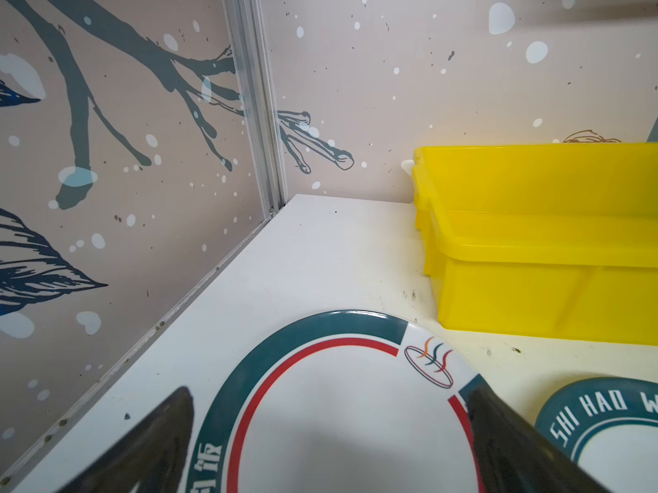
In this wrist-cam shot, is the lettered plate seen at (641, 434) on the left or the right side of the fingers? -> right
Determine whether the yellow bin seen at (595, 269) is positioned to the right of the gripper in the frame. -> yes
How far should the end effector advance along its axis to be level with the lettered plate seen at (641, 434) (cm)? -> 4.2 cm
Compute the depth of the yellow bin in camera coordinates. Use cm. -> 19.8 cm
Looking at this wrist-camera photo, should the end effector go up or down to be pointed right at the lettered plate seen at (641, 434)? -> down
